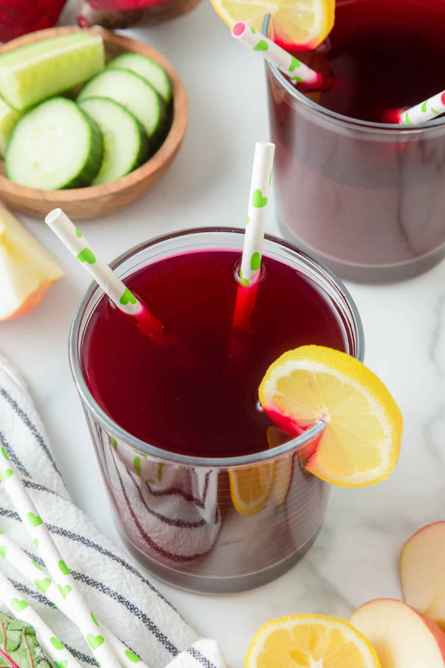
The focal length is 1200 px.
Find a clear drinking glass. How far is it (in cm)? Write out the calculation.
Pixel: (197, 487)
Edges: (211, 228), (211, 591)
Apparent size = 591 − 228 = 363 px
Physical size ≈ 11.5 cm
Distance = focal length × physical size ÷ apparent size = 1200 × 11.5 ÷ 363 = 38.0 cm
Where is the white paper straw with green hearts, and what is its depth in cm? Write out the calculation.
Pixel: (257, 212)
Edges: (247, 284), (266, 142)
Apparent size = √((266 − 247)² + (284 − 142)²) = 143 px
Physical size ≈ 4.0 cm
Distance = focal length × physical size ÷ apparent size = 1200 × 4.0 ÷ 143 = 33.6 cm
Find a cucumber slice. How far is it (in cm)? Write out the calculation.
Pixel: (54, 147)
Edges: (5, 165), (99, 130)
Apparent size = √((99 − 5)² + (165 − 130)²) = 100 px
Physical size ≈ 4.1 cm
Distance = focal length × physical size ÷ apparent size = 1200 × 4.1 ÷ 100 = 49.2 cm
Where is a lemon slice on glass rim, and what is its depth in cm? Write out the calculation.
Pixel: (340, 411)
Edges: (281, 356), (391, 472)
Apparent size = √((391 − 281)² + (472 − 356)²) = 160 px
Physical size ≈ 4.5 cm
Distance = focal length × physical size ÷ apparent size = 1200 × 4.5 ÷ 160 = 33.8 cm
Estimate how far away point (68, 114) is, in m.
0.493
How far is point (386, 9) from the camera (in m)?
0.457
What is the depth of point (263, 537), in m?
0.387
